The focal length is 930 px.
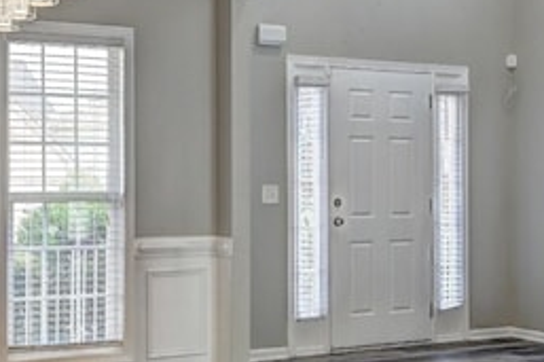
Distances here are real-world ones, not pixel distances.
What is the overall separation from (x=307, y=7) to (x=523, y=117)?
2.10 metres

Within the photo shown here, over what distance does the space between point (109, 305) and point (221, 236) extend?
2.70 feet

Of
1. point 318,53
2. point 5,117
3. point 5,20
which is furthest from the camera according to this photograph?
point 318,53

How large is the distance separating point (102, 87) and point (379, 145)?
8.41ft

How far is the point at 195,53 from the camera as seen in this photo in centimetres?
570

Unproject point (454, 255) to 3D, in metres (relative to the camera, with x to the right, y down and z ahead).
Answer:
(1.44, 0.59, 7.55)

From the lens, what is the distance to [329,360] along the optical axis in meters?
6.67

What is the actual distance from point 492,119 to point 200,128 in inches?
117

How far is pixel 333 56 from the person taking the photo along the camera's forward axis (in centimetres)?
694

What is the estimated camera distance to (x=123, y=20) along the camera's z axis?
17.8 feet

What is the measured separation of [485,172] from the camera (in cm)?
768

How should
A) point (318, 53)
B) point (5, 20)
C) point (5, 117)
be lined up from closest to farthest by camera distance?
point (5, 20), point (5, 117), point (318, 53)

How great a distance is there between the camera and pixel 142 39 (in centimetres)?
550

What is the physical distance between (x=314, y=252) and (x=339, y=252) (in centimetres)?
21

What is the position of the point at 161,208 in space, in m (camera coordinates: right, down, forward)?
(-0.67, 0.17, 5.58)

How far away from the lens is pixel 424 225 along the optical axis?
24.2ft

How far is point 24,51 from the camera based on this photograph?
5141 mm

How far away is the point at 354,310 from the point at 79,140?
2.74 meters

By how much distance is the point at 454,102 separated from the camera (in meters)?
7.56

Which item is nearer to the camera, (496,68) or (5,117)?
(5,117)

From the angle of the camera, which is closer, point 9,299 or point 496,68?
point 9,299

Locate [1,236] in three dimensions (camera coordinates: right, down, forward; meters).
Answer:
(-1.50, 0.30, 5.05)

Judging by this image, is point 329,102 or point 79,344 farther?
point 329,102
